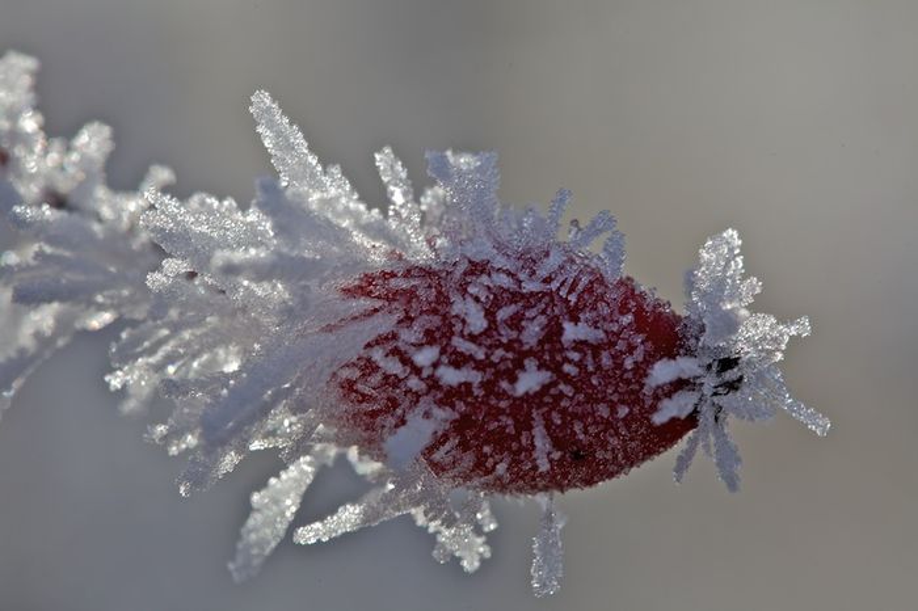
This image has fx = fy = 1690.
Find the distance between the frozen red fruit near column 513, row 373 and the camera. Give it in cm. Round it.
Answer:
I'd say 8 centimetres.
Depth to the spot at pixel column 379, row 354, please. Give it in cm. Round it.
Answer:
It's 8 centimetres away.
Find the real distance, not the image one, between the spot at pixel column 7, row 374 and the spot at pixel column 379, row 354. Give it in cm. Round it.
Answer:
approx 2 centimetres
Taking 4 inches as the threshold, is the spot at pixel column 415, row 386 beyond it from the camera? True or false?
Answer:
false
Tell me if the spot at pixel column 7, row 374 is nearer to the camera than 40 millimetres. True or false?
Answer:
false
